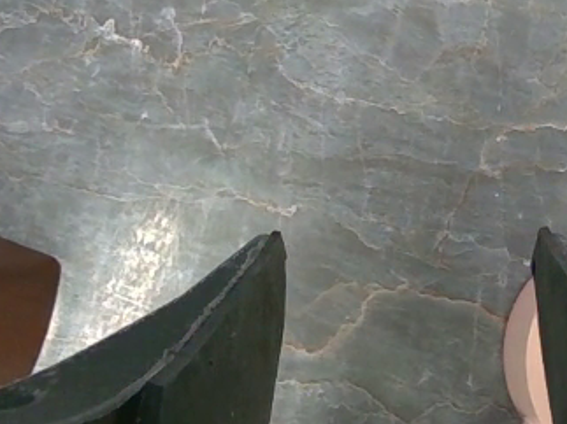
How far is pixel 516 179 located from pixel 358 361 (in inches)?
4.30

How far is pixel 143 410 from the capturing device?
0.077 meters

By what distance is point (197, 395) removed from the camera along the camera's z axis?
0.300ft

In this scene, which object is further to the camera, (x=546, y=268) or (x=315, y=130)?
(x=315, y=130)

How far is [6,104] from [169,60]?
0.067 meters

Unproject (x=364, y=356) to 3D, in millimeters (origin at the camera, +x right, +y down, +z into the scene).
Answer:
(36, 63, 334)

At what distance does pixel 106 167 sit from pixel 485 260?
6.65 inches

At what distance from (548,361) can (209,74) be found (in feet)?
0.787

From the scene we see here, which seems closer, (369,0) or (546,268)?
(546,268)

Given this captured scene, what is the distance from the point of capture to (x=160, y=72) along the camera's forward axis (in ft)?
1.105

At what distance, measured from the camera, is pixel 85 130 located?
13.16 inches

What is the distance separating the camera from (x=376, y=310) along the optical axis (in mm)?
335

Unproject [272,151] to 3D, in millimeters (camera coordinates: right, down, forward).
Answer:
(-3, -27, 337)

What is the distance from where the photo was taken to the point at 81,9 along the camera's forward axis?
33.7 centimetres

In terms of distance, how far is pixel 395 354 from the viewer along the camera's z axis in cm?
33.4

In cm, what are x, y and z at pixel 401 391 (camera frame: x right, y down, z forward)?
(5.2, 7.8, 33.4)

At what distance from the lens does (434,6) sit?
344 mm

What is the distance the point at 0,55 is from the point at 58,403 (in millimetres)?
285

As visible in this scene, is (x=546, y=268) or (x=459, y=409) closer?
(x=546, y=268)

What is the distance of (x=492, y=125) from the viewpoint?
0.342 meters

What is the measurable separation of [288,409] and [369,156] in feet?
0.373
